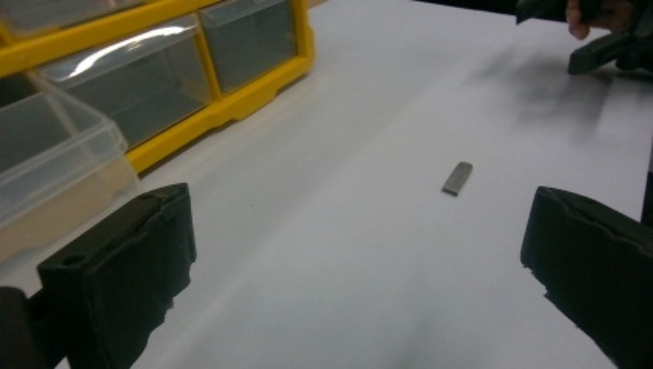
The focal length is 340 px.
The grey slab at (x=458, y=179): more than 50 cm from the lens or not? no
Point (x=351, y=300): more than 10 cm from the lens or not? yes
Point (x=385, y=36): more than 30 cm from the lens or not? yes
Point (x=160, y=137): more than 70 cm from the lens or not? no
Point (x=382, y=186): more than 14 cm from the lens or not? yes
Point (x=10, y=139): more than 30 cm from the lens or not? no
